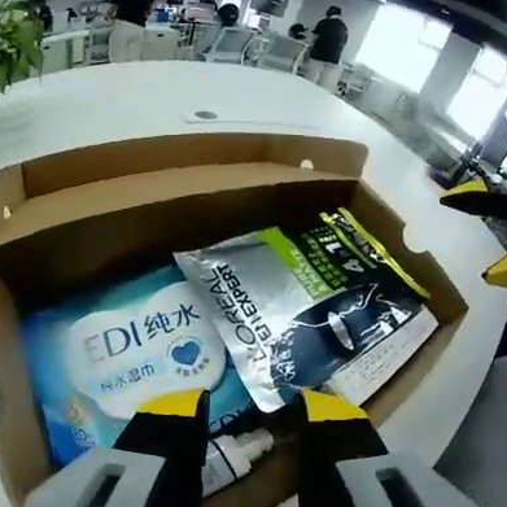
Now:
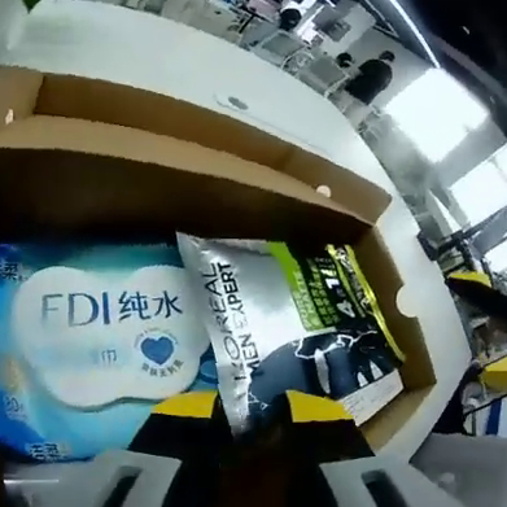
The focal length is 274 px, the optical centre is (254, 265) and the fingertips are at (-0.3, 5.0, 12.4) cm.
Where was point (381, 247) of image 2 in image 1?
[373, 196]
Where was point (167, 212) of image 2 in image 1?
[165, 237]
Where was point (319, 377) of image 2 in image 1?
[339, 338]
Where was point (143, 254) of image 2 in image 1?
[155, 280]
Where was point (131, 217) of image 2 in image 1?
[135, 253]
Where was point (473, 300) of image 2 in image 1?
[475, 209]
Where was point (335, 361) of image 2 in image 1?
[352, 319]
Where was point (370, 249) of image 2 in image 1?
[363, 202]
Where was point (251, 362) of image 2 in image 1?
[267, 342]
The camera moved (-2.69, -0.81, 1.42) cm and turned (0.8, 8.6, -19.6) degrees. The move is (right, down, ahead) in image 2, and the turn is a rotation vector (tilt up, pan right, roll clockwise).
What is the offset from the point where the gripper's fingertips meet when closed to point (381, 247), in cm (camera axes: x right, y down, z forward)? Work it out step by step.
Match in image 1: (373, 196)
Lens distortion: large, but it has little effect on this depth
With the camera's turn undone = (373, 196) rotated by (-0.8, -8.6, 19.6) degrees = (342, 238)
Shift in x = 342 - 381 = -39 px
Pixels from centre = 342 - 254 = 88 px
Depth = (focal length * move right - pixels from centre * move ahead) / shift = (274 * (-2.69) - 88 * 1.42) / (-39) = (-737.06 - 124.96) / (-39) = -862.02 / (-39) = 22.1 cm
Right of the camera ≈ 11.2 cm
Down from the camera ≈ -1.6 cm
From the fingertips = (right, down, depth) - fingertips = (11.2, -1.6, 22.1) - (-0.3, 5.0, 12.4) = (11.5, -6.6, 9.7) cm
Would the fingertips close on that exact spot? no
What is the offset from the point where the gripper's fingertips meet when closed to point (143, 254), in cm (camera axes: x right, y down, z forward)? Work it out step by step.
Match in image 1: (155, 280)
Lens distortion: small
With the camera's turn undone = (155, 280) rotated by (-0.8, -8.6, 19.6) degrees = (106, 241)
Shift in x = 106 - 143 = -37 px
Pixels from centre = 106 - 254 = -148 px
Depth = (focal length * move right - pixels from centre * move ahead) / shift = (274 * (-2.69) - (-148) * 1.42) / (-37) = (-737.06 - (-210.16)) / (-37) = -526.9 / (-37) = 14.2 cm
Right of the camera ≈ -6.1 cm
Down from the camera ≈ -0.6 cm
From the fingertips = (right, down, depth) - fingertips = (-6.1, -0.6, 14.2) - (-0.3, 5.0, 12.4) = (-5.8, -5.6, 1.8) cm
Would the fingertips close on that exact spot? no
